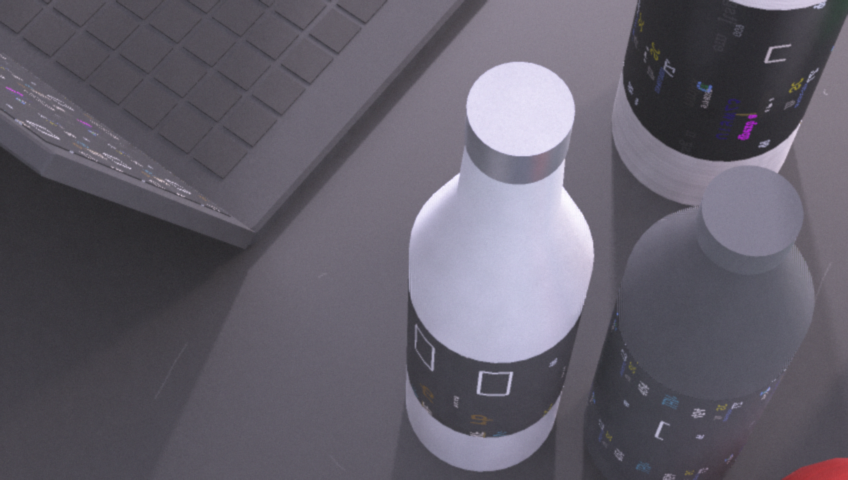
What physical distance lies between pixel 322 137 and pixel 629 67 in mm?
131

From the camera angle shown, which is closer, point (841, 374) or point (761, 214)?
point (761, 214)

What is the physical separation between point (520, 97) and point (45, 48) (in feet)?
1.054

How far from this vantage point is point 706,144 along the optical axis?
68.7 centimetres

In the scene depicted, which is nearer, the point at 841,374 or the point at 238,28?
the point at 841,374

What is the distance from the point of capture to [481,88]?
1.607ft

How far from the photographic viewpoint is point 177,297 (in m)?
0.712

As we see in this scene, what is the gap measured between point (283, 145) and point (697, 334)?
24.1cm

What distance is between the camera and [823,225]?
2.400 ft

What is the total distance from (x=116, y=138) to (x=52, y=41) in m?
0.072

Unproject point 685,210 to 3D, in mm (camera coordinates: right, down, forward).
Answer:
(85, -10, 573)

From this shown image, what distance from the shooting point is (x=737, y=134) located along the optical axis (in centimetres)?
67.8

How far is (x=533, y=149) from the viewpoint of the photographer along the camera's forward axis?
0.482 meters

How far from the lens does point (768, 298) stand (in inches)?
21.25

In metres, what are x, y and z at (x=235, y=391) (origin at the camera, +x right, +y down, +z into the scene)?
(-0.074, 0.060, 0.696)

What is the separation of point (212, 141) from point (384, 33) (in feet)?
0.291

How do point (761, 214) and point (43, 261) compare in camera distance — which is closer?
point (761, 214)

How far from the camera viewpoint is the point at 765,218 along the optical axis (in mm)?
518

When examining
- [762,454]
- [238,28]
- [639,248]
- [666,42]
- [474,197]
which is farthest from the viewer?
[238,28]

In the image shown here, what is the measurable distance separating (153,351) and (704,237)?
0.875 ft

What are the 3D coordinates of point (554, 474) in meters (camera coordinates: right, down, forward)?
(0.051, 0.091, 0.683)

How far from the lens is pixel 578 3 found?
776mm

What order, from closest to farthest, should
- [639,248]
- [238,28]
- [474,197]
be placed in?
[474,197]
[639,248]
[238,28]
